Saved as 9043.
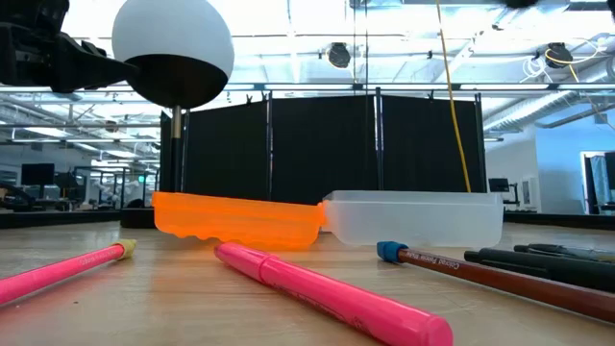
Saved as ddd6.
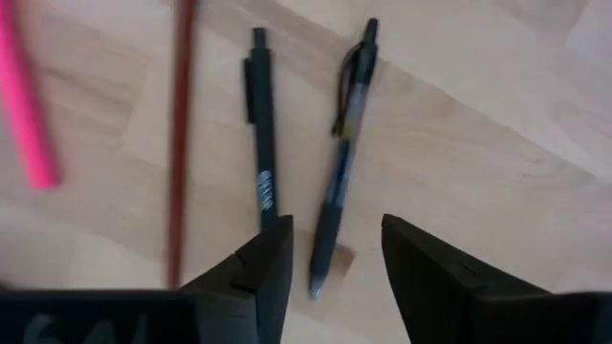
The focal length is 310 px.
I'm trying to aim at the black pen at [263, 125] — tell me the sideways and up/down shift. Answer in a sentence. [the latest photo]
The planar move that aligns the end effector with the black pen at [263, 125] is 31 mm to the left and 26 mm up.
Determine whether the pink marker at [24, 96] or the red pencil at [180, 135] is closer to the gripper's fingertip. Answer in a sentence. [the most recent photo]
Among the pink marker at [24, 96] and the red pencil at [180, 135], the end effector's fingertips are closer to the red pencil.
